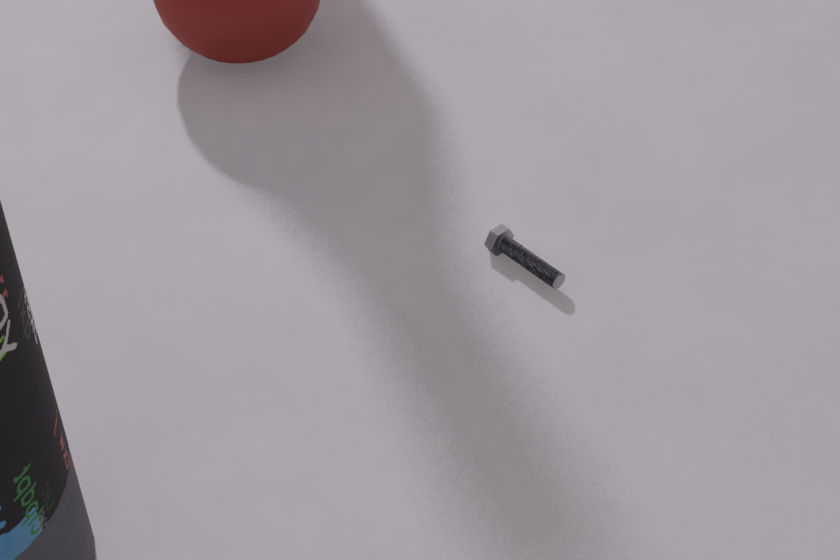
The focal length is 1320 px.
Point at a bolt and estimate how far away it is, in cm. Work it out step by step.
Position in the image: (522, 255)
Edge pixels: (489, 231), (558, 288)
Apparent span = sqrt((558 - 489)**2 + (288 - 231)**2) = 89 px
True span ~ 3.2 cm
Distance = focal length * true span / apparent span = 1320 * 3.2 / 89 = 47.5 cm
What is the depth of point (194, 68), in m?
0.54
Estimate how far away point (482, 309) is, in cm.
43.3
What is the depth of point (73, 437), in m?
0.39
